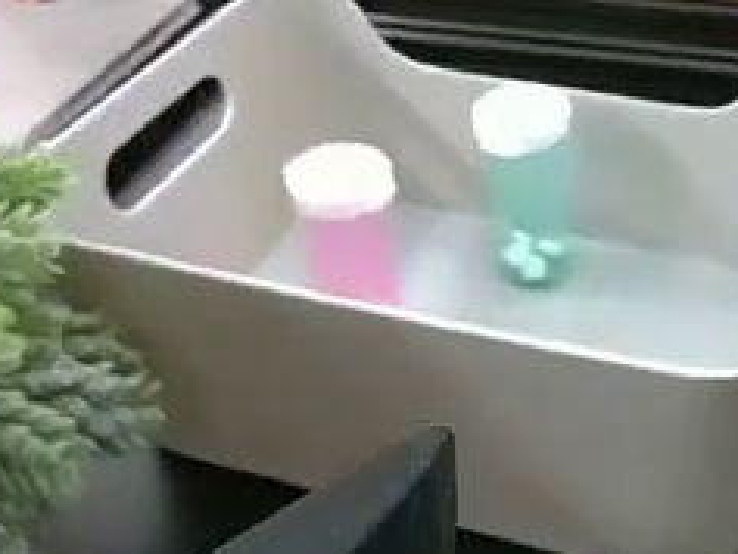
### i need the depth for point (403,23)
18.2 inches

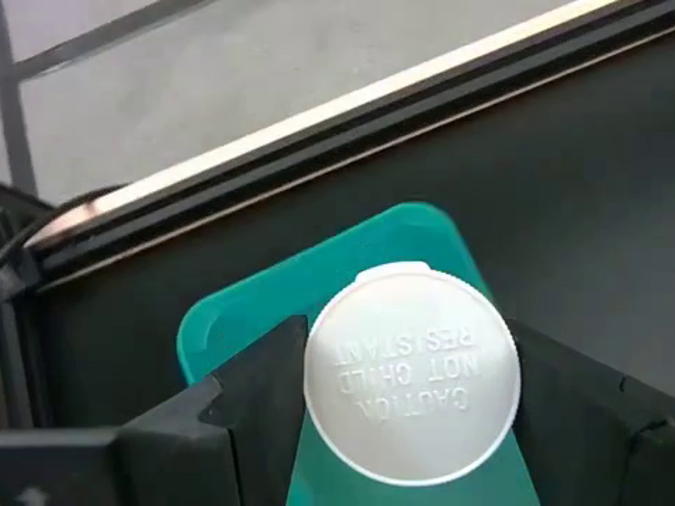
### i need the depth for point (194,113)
48.6 inches

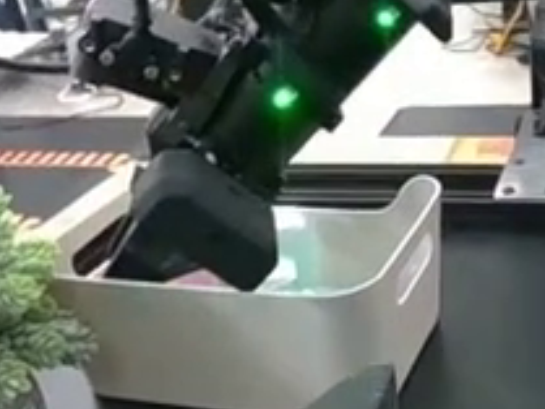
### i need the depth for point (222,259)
14.0 inches

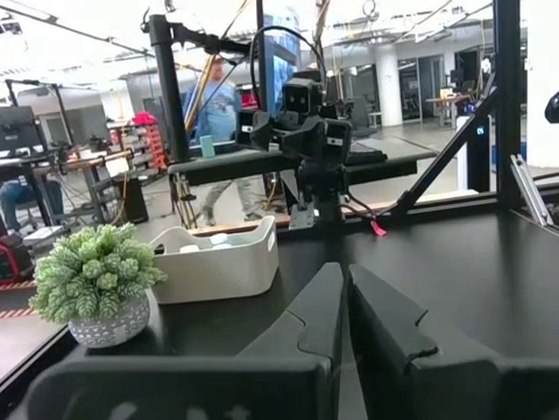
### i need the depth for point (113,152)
150.9 inches

